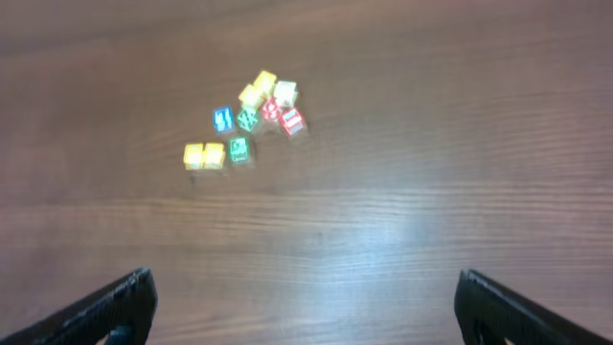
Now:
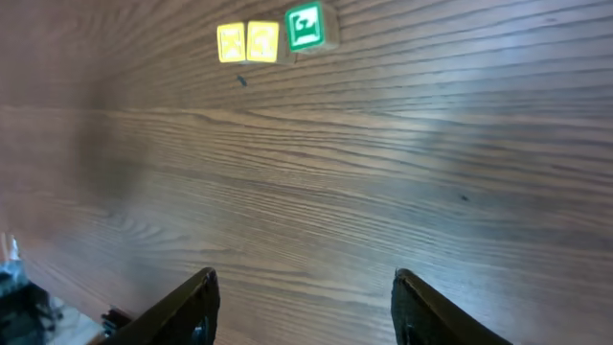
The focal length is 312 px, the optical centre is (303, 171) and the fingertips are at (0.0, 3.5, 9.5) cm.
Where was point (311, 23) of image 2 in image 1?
[242, 145]
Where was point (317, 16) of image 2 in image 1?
[245, 142]
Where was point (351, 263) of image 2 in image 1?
[253, 297]
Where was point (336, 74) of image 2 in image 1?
[252, 175]
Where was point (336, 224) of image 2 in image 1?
[243, 267]
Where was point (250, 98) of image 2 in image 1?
[196, 189]
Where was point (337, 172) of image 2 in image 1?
[248, 231]
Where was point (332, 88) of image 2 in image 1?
[249, 182]
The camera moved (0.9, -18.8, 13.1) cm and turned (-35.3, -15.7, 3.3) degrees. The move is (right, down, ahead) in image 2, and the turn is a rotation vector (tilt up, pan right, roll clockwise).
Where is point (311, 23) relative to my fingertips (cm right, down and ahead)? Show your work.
Same point in image 1: (242, 145)
Lens distortion: small
With the camera's turn undone = (242, 145) rotated by (35.3, 15.7, -3.3) degrees = (318, -87)
Shift in y = -87 − 23 = -110 px
Pixels from centre = -87 − 171 = -258 px
Depth = (focal length × move down − pixels from centre × move ahead) / shift = (312 × (-18.8) − (-258) × 13.1) / (-110) = (-5865.6 − (-3379.8)) / (-110) = -2485.8 / (-110) = 22.6 cm
Right of the camera = (x − centre x) × depth / focal length = (311 − 303) × 22.6 / 312 = 0.6 cm
Down from the camera = (y − centre y) × depth / focal length = (23 − 171) × 22.6 / 312 = -10.7 cm
Offset = (right, down, depth) − fingertips = (0.6, -10.7, 22.6) − (0.0, 3.5, 9.5) = (0.6, -14.2, 13.1) cm
Between the fingers? no
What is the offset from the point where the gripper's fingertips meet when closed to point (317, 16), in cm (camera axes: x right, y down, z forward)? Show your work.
Same point in image 1: (245, 142)
Lens distortion: small
With the camera's turn undone = (245, 142) rotated by (35.3, 15.7, -3.3) degrees = (321, -93)
Shift in y = -93 − 16 = -109 px
Pixels from centre = -93 − 171 = -264 px
Depth = (focal length × move down − pixels from centre × move ahead) / shift = (312 × (-18.8) − (-264) × 13.1) / (-109) = (-5865.6 − (-3458.4)) / (-109) = -2407.2 / (-109) = 22.1 cm
Right of the camera = (x − centre x) × depth / focal length = (317 − 303) × 22.1 / 312 = 1.0 cm
Down from the camera = (y − centre y) × depth / focal length = (16 − 171) × 22.1 / 312 = -11.0 cm
Offset = (right, down, depth) − fingertips = (1.0, -11.0, 22.1) − (0.0, 3.5, 9.5) = (1.0, -14.5, 12.6) cm
Between the fingers? no
